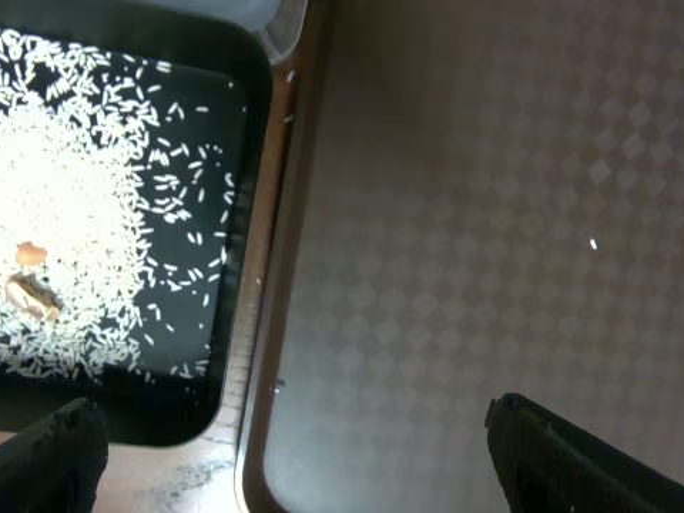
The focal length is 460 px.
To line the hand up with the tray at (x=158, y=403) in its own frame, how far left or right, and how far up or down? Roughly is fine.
Left: 69 millimeters, down: 99 millimeters
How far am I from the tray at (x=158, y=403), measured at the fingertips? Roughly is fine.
Approximately 162 millimeters
